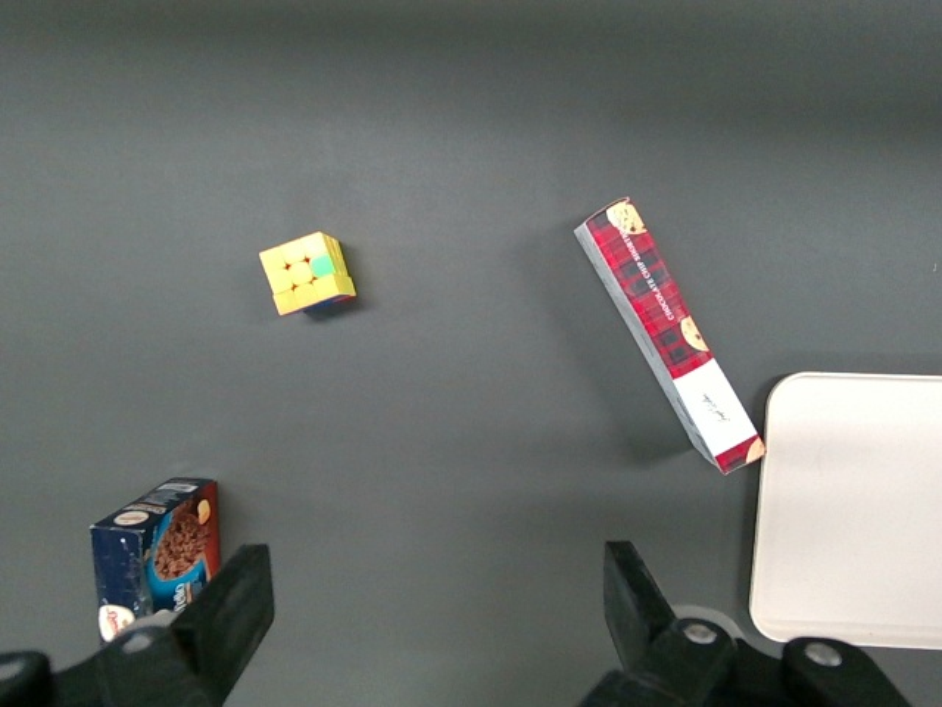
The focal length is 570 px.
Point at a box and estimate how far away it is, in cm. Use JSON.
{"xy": [620, 246], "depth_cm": 44.4}
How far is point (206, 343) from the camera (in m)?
0.55
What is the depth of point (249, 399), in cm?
55.5
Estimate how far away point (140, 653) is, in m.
0.10
